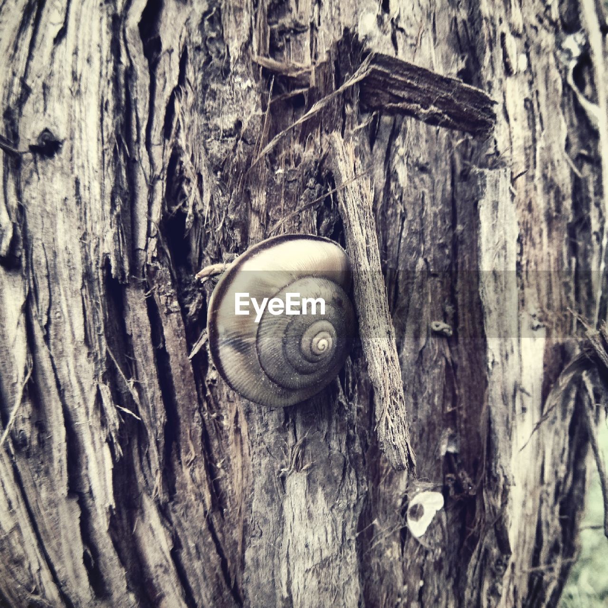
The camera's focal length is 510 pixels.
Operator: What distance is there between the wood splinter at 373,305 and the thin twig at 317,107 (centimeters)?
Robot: ~3.9 cm
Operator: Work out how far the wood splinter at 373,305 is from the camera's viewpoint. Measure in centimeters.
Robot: ~9.7 cm
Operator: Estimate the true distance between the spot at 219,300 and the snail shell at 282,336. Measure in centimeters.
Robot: ~1.3 cm
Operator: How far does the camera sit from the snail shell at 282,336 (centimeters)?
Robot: ~8.9 cm
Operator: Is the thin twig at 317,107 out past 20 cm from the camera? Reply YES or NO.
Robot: NO
